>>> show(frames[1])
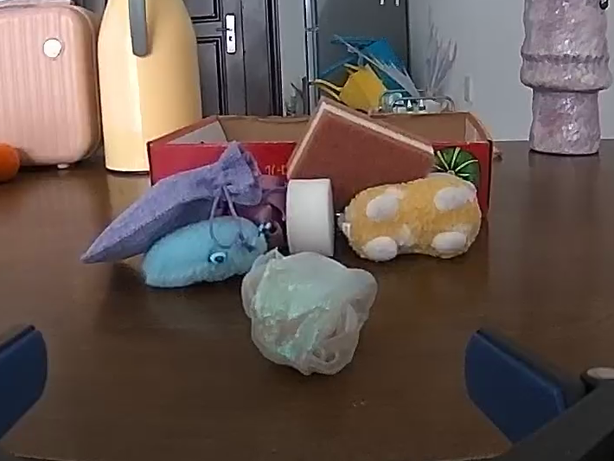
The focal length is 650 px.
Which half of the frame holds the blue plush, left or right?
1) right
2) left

2

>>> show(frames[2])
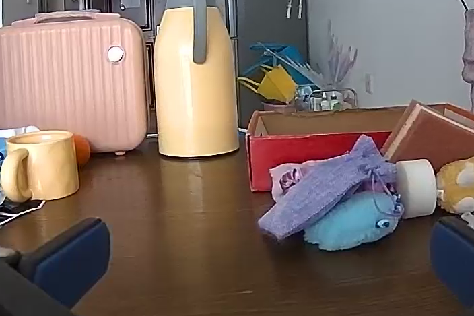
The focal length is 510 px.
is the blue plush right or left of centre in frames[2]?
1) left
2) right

2

